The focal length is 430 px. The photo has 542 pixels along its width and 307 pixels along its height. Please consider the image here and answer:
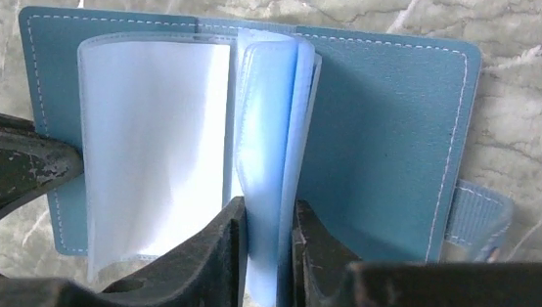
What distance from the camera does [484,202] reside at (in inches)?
5.37

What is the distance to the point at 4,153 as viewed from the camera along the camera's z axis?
14.8cm

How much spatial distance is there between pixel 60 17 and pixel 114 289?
0.345 feet

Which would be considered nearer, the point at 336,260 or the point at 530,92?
the point at 336,260

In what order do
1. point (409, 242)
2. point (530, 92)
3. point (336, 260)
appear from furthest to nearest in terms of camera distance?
point (409, 242)
point (530, 92)
point (336, 260)

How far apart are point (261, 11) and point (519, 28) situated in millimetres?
84

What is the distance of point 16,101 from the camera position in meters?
0.221

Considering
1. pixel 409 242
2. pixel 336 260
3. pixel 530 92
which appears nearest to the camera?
pixel 336 260

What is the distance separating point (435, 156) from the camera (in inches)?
5.31

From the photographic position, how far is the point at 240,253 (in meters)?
0.124

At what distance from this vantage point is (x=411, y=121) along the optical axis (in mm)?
133

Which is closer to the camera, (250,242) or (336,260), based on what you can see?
(336,260)

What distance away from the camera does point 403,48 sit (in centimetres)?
12.8

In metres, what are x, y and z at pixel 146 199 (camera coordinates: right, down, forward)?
(-0.046, 0.017, 0.160)

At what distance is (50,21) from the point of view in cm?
14.2

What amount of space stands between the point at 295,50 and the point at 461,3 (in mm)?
54

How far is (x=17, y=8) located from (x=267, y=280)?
17.6 cm

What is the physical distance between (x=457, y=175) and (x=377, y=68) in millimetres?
43

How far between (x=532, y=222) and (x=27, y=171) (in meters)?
0.174

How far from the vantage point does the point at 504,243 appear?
0.138 m

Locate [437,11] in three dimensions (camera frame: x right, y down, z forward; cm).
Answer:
(5.2, -4.4, 13.0)

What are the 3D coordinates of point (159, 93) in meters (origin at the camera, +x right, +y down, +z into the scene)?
(-0.038, -0.021, 0.147)
